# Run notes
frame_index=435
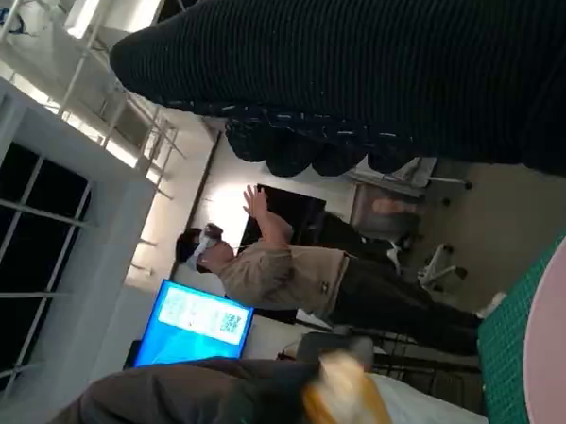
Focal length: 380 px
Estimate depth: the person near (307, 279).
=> 136.6 cm
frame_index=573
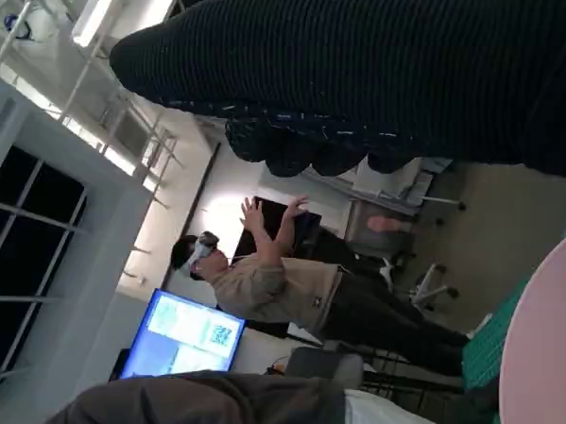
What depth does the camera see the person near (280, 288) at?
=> 142.9 cm
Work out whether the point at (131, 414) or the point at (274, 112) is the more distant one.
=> the point at (131, 414)
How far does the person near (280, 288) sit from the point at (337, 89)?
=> 139.4 cm
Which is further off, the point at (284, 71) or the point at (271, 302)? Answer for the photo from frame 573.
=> the point at (271, 302)
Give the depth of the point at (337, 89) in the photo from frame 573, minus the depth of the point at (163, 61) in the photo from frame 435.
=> -3.3 cm
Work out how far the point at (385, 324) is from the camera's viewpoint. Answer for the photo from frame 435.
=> 138.5 cm
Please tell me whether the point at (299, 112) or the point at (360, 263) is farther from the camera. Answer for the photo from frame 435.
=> the point at (360, 263)
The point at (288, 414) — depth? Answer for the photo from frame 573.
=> 68.1 cm
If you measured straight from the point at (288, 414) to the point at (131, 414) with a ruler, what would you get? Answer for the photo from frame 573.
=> 26.7 cm
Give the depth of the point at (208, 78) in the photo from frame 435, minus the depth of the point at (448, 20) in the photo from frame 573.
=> 4.1 cm
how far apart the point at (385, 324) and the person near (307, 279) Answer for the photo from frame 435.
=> 33.4 cm
